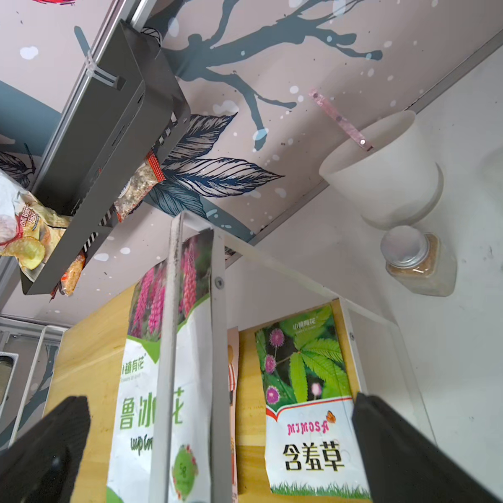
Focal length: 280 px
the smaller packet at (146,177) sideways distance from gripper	Left: 8.9 centimetres
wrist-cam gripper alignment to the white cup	Right: 19.6 centimetres and up: 0.7 centimetres
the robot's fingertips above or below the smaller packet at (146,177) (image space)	Below
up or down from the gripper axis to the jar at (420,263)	Down
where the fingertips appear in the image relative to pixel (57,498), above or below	Above
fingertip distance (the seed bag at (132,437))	10.8 centimetres
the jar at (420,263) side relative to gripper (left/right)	Right
